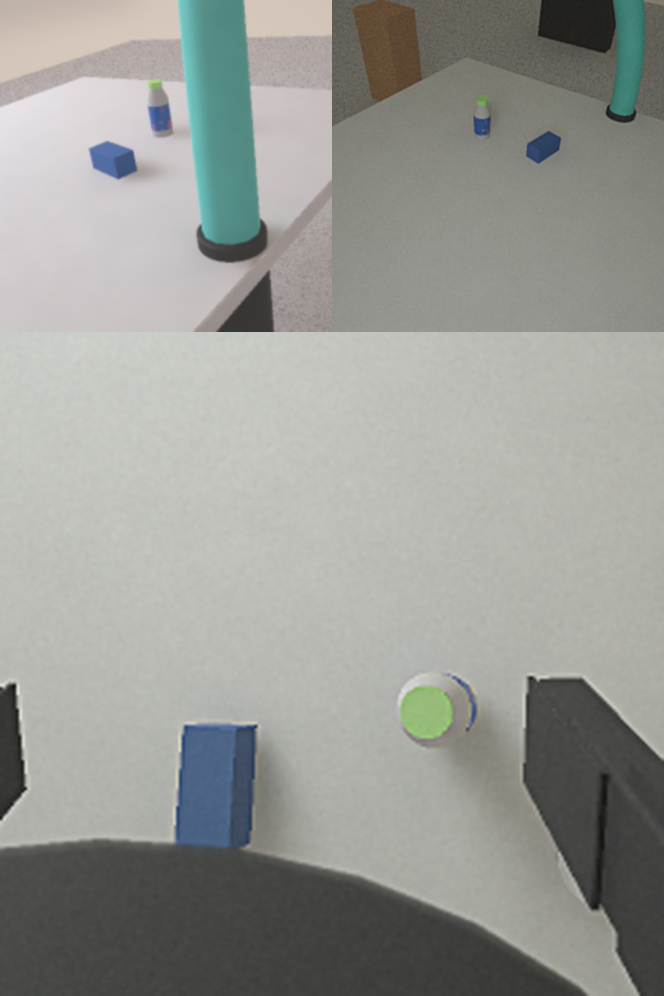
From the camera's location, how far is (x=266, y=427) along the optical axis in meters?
0.56

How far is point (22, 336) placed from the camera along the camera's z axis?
0.63 m

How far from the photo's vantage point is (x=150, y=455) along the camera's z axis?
1.920ft

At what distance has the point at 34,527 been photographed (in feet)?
2.01

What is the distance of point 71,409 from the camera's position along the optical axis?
1.998 ft

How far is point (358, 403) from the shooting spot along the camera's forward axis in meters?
0.54

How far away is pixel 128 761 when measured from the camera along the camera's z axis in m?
0.58

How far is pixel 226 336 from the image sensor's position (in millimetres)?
570

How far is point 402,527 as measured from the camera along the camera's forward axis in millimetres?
524
